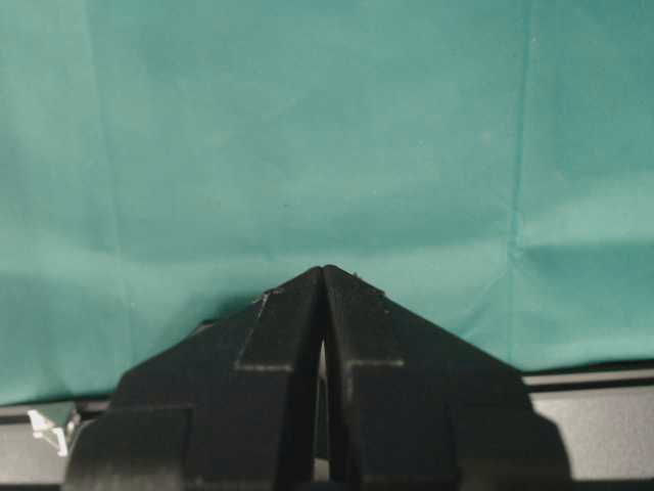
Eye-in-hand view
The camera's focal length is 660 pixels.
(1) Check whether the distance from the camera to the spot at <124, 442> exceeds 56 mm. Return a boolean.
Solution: true
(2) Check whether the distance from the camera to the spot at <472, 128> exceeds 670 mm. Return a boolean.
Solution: false
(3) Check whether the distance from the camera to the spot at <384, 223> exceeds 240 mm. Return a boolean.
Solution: true
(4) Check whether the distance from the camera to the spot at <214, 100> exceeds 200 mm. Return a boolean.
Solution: true
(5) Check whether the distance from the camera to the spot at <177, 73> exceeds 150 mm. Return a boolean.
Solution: true
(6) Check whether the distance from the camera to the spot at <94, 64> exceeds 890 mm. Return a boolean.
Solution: false
